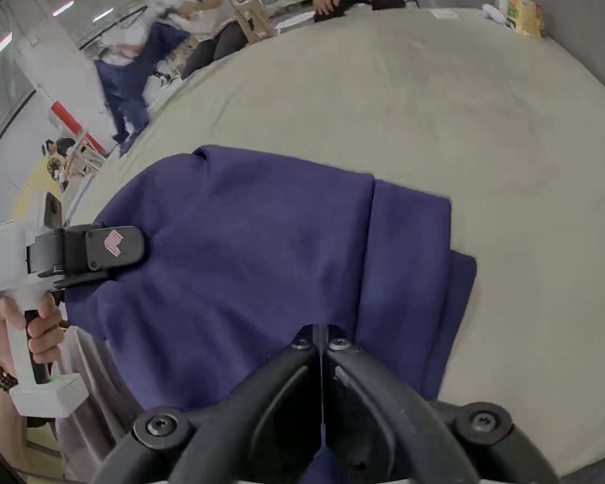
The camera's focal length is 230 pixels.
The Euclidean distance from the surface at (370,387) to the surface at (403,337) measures 9.2 cm.
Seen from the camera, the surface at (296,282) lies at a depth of 18.6 cm.
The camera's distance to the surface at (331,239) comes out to 18.6 cm.
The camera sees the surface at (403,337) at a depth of 14.0 cm.
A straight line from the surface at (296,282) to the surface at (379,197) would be 10.0 cm long.
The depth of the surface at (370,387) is 6.3 cm.
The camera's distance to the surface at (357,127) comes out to 24.5 cm.
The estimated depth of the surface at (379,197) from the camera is 18.9 cm.
